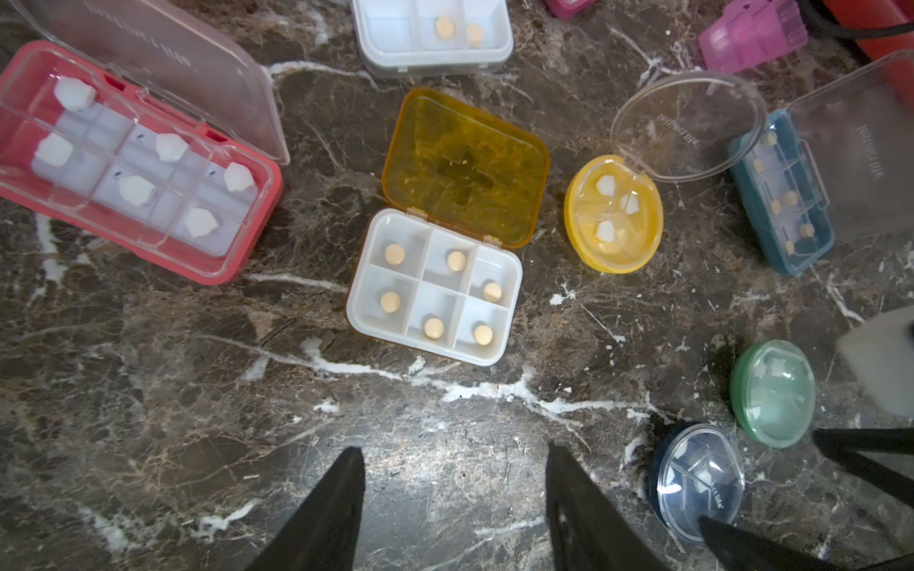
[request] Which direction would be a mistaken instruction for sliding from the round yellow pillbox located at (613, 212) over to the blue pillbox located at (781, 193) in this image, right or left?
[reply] left
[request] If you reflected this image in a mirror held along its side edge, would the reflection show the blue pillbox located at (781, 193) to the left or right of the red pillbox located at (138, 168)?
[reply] left
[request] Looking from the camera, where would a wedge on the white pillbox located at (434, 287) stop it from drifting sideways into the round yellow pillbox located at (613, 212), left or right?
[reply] right
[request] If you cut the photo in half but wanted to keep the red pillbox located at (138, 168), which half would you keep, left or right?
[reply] left
